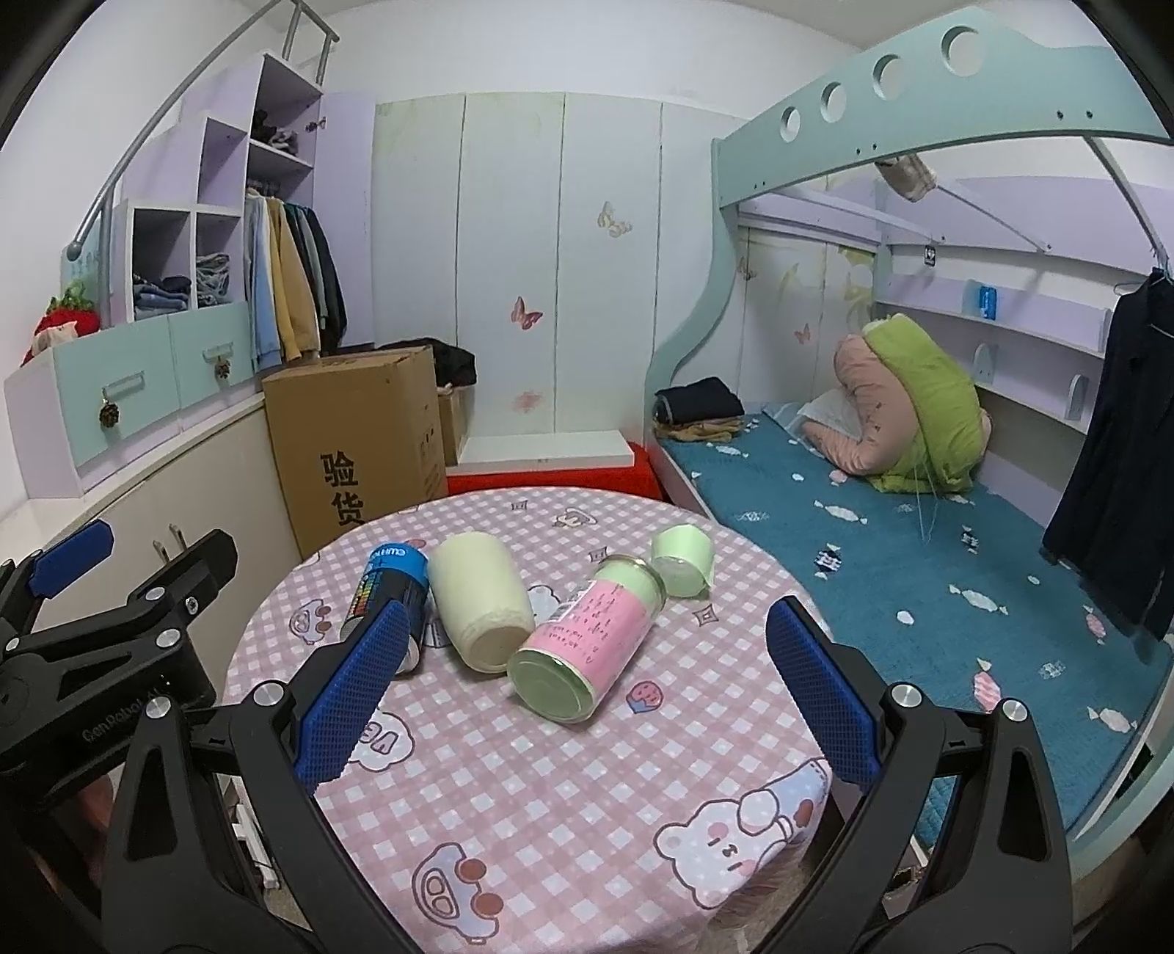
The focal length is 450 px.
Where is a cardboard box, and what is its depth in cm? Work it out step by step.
Pixel: (454, 402)
Endpoints: (454, 388), (458, 462)
Span in the image = √((458 − 454)² + (462 − 388)²) = 74 px
Real span ≈ 27.0 cm
Depth = focal length × real span / span in the image = 450 × 27.0 / 74 = 164.2 cm
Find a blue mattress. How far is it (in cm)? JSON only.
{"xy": [947, 594], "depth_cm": 76.2}
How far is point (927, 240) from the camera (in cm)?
132.4
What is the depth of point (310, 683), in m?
0.070
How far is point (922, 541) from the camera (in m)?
0.974
